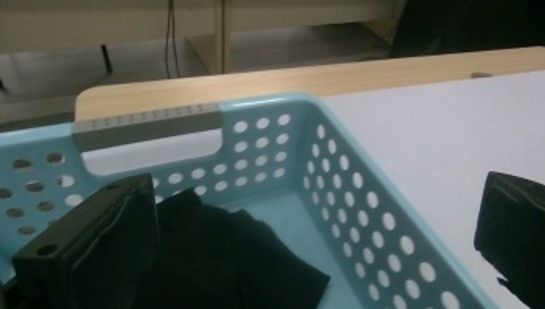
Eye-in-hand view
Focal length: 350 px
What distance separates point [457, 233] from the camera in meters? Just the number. 0.262
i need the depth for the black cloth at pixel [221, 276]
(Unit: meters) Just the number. 0.203
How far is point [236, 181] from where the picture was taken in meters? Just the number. 0.245
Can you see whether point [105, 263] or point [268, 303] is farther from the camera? point [268, 303]
